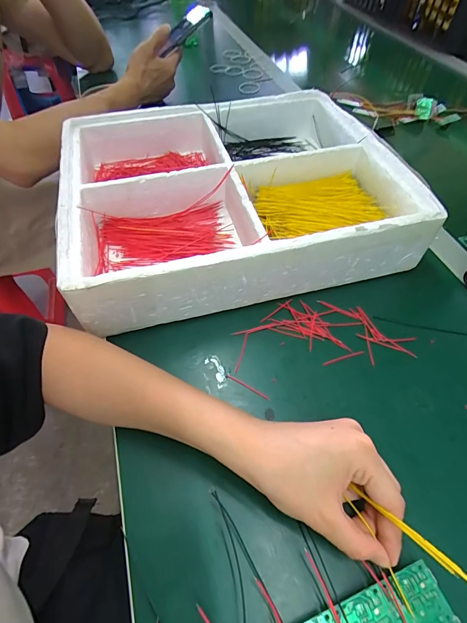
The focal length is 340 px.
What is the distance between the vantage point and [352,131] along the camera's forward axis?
0.45 metres

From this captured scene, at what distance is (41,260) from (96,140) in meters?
0.39

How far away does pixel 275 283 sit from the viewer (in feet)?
1.15

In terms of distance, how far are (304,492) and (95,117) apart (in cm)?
51.8

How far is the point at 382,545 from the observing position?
8.58 inches

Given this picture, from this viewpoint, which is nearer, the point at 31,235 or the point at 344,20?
the point at 31,235

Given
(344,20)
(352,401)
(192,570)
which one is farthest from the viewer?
(344,20)

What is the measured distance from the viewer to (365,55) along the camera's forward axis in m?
1.14

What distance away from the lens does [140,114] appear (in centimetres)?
46.4

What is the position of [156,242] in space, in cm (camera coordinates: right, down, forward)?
(-8.9, -8.0, 39.9)

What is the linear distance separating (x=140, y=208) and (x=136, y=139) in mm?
141

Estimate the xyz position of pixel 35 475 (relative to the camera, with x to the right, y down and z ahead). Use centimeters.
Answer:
(-56.7, 46.8, 98.2)

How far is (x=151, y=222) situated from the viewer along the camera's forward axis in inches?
16.30

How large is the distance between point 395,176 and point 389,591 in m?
0.38

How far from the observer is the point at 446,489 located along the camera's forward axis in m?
0.27

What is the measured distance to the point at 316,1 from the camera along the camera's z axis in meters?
1.30

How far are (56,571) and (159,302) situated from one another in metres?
0.27

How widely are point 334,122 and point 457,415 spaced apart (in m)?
0.40

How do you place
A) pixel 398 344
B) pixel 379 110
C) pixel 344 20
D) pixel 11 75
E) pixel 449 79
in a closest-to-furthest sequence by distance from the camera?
pixel 398 344, pixel 379 110, pixel 449 79, pixel 344 20, pixel 11 75

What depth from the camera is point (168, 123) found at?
0.49 metres

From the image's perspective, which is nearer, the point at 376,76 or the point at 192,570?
the point at 192,570

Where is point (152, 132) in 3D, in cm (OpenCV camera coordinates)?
(-11.6, -25.6, 49.1)

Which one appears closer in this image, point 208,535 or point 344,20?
point 208,535
